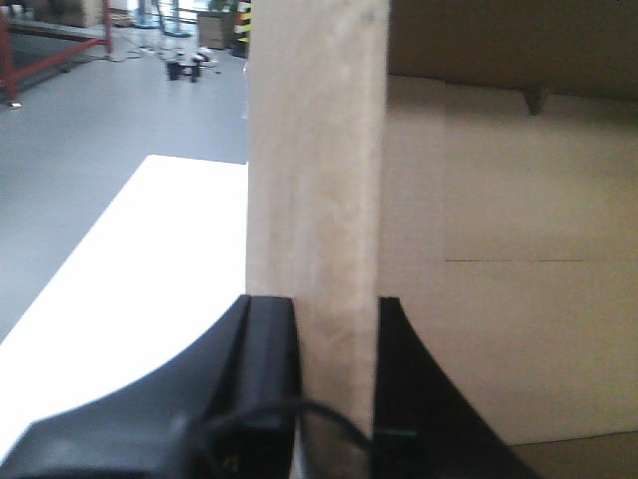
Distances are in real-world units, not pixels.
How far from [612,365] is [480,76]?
0.239 metres

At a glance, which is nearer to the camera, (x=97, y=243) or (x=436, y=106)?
(x=436, y=106)

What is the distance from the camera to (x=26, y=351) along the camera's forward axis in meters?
0.531

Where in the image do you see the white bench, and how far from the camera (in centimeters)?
(151,280), 65.0 centimeters

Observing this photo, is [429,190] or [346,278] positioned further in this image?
[429,190]

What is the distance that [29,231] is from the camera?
2.099m

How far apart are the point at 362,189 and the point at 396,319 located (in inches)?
1.18

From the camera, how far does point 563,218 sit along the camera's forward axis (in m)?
0.379

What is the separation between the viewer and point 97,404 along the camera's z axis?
0.065 m

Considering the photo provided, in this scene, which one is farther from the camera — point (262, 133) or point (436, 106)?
point (436, 106)

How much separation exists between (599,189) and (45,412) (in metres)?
0.527

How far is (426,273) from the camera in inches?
13.73

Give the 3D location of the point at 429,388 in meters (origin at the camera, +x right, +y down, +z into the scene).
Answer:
(0.019, 0.027, 0.077)

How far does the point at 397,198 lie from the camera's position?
345mm

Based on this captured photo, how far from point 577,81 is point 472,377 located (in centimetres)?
22.4

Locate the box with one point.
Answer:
(478, 298)

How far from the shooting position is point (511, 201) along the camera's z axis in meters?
0.368

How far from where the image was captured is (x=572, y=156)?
1.266 feet

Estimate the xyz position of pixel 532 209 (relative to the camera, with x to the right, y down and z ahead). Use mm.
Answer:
(172, -5, 372)

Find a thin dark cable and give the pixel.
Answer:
(319,412)
